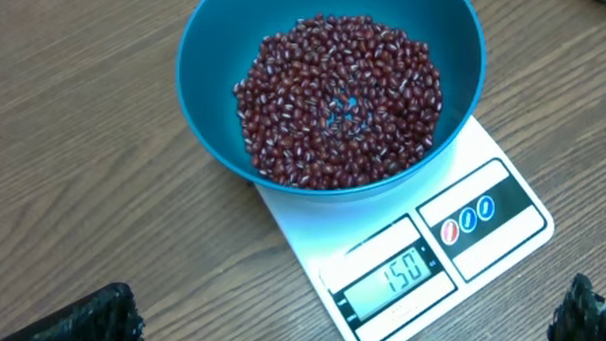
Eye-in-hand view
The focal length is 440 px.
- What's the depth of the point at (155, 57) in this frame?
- roughly 38.2cm
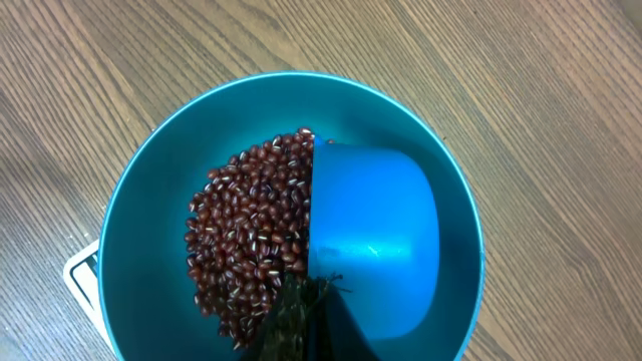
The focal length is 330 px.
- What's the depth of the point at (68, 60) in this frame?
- roughly 23.3cm
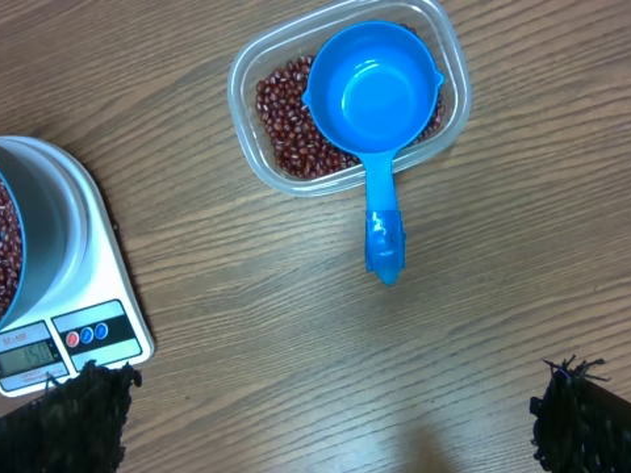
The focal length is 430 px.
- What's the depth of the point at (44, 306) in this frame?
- roughly 38.5cm
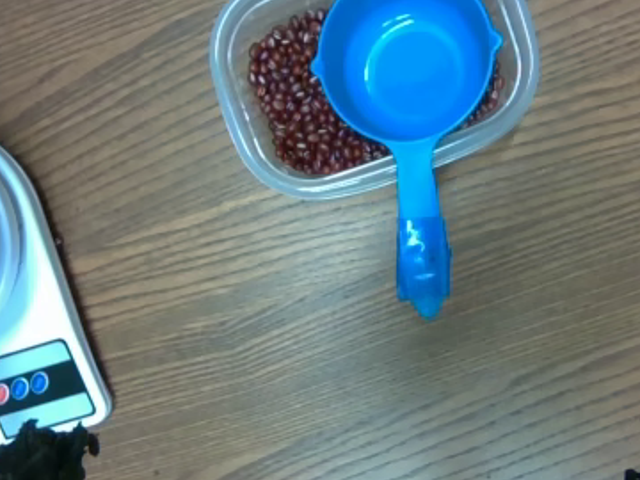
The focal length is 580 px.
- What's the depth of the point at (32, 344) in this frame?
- roughly 38.1cm
